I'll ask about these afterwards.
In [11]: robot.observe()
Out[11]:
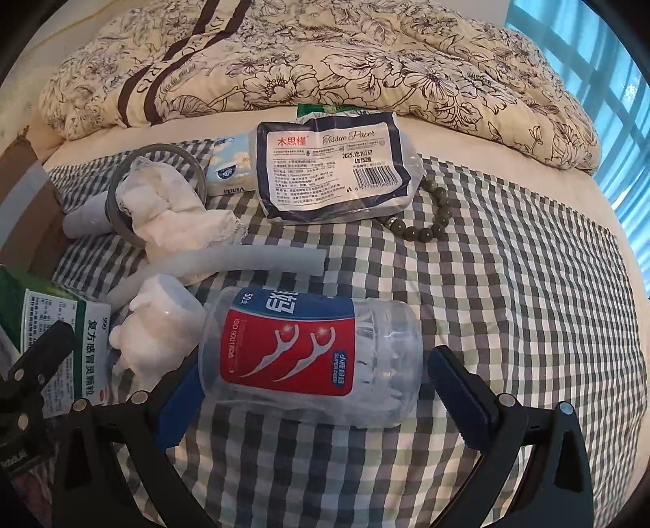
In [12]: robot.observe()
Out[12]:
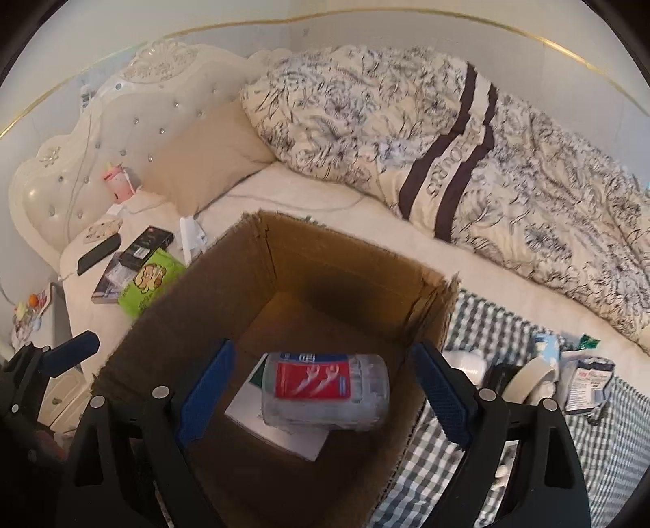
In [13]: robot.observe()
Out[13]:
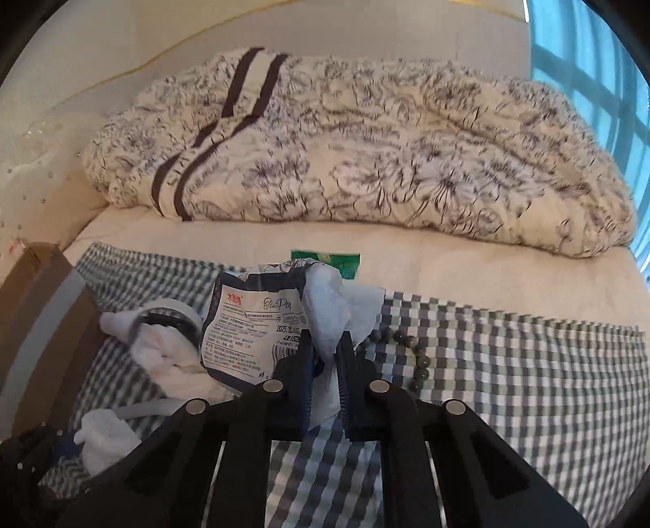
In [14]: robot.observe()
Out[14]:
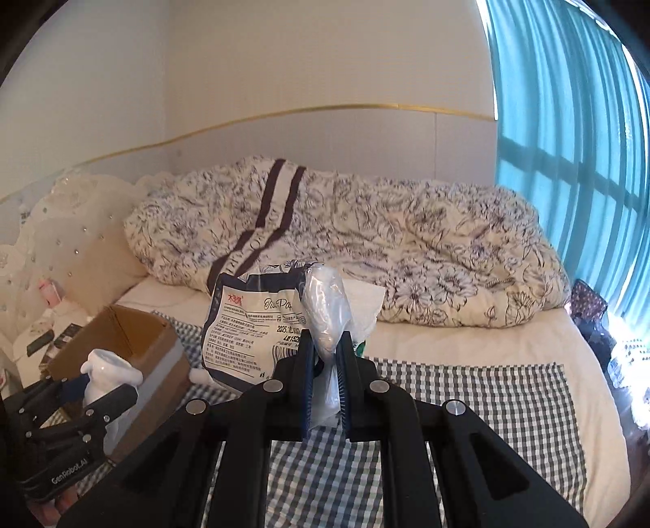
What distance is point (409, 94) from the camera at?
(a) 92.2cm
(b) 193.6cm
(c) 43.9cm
(a) 92.2cm
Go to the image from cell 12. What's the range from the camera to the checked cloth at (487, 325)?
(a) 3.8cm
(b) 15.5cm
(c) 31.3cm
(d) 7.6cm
(c) 31.3cm
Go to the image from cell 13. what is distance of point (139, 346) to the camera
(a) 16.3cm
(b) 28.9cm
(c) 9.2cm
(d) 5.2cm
(a) 16.3cm
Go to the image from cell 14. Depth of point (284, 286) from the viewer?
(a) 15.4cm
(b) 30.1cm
(a) 15.4cm
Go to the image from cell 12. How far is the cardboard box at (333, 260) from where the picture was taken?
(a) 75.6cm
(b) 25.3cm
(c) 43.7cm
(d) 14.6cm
(b) 25.3cm
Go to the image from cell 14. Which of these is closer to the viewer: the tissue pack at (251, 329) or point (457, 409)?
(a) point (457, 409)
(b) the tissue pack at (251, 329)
(a) point (457, 409)
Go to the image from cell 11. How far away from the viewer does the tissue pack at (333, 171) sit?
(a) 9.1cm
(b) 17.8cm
(b) 17.8cm
